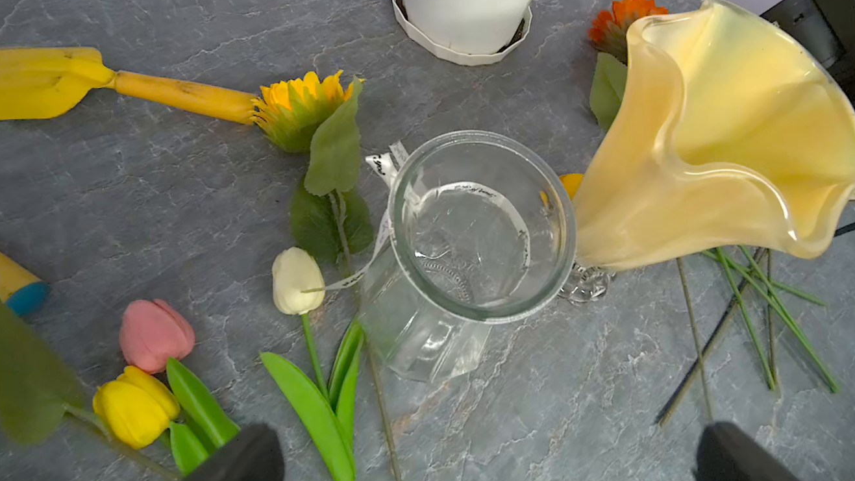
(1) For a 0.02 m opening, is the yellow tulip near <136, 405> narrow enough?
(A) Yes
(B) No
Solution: (B)
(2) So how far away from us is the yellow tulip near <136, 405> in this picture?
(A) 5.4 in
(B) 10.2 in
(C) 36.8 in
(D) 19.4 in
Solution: (B)
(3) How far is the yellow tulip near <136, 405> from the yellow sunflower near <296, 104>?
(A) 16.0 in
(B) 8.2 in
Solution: (B)
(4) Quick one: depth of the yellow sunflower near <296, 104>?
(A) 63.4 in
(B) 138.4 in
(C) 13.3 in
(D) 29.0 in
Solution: (C)
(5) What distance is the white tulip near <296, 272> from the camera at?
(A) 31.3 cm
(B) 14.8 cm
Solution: (A)
